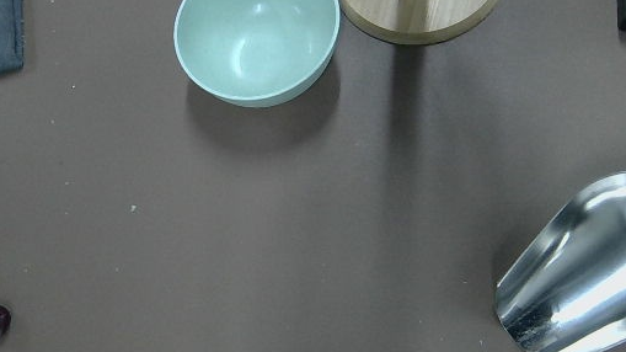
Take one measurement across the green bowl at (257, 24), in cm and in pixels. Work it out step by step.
Real span ≈ 13.2 cm
Edge pixels: (175, 28), (337, 28)
Span in pixels = 337 − 175 = 162 px
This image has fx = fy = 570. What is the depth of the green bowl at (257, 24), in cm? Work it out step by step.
Depth = focal length × real span / span in pixels = 570 × 13.2 / 162 = 46.4 cm
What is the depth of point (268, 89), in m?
0.482
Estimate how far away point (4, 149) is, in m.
0.526
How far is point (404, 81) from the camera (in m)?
0.476
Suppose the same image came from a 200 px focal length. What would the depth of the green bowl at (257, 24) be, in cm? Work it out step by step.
Depth = focal length × real span / span in pixels = 200 × 13.2 / 162 = 16.3 cm
